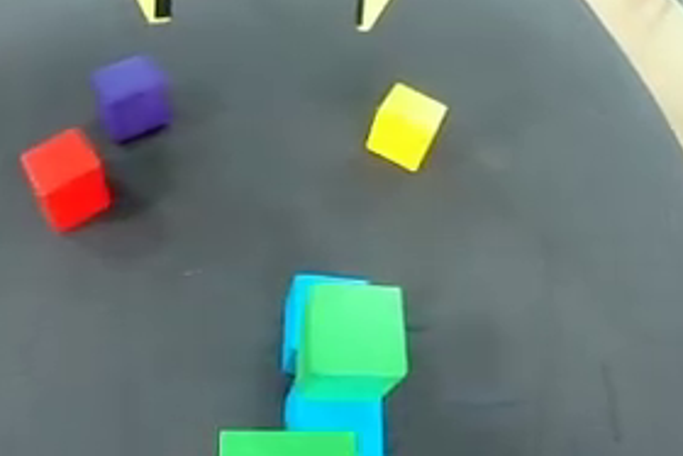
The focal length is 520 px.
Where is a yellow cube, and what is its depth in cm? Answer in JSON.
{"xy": [406, 123], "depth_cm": 25.1}
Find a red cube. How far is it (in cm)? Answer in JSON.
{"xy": [64, 171], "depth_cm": 20.2}
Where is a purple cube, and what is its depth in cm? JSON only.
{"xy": [130, 86], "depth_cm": 23.1}
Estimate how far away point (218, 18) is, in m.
0.318
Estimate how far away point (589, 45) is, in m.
0.399
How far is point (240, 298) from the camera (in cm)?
22.0
